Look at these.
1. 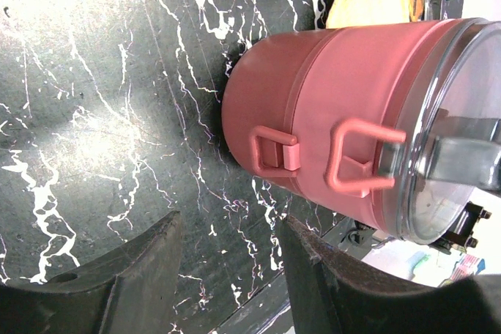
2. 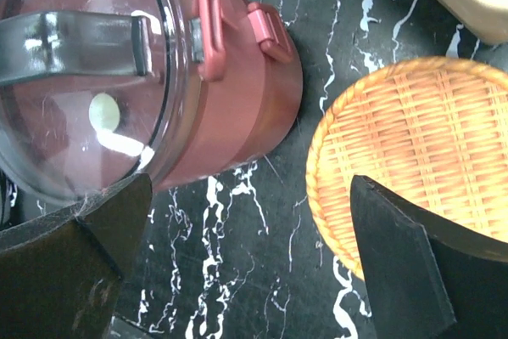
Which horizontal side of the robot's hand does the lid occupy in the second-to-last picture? Right
